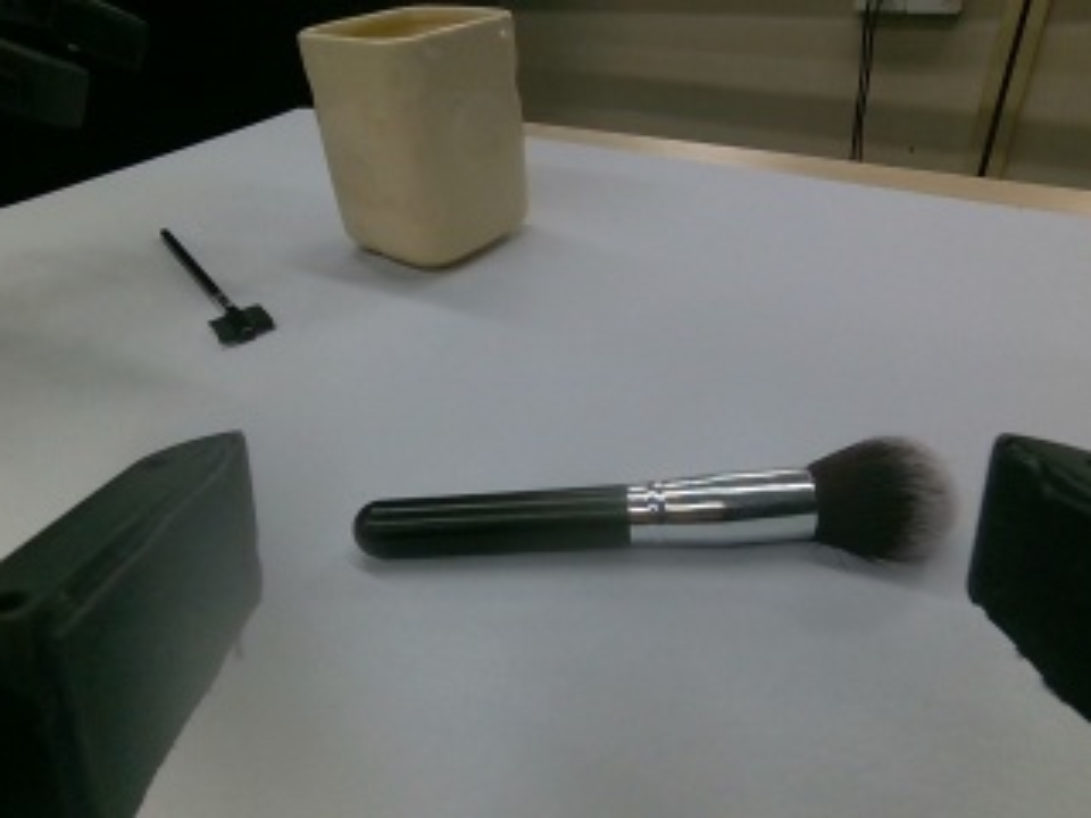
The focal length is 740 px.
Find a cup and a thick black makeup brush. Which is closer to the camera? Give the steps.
Cup: at (407, 66), depth ≈ 31.1 cm
Thick black makeup brush: at (864, 502), depth ≈ 19.4 cm
Compare the depths: 19.4 < 31.1
Closer: thick black makeup brush
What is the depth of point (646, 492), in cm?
20.7
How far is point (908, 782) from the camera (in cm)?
15.3
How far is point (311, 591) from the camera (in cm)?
20.9
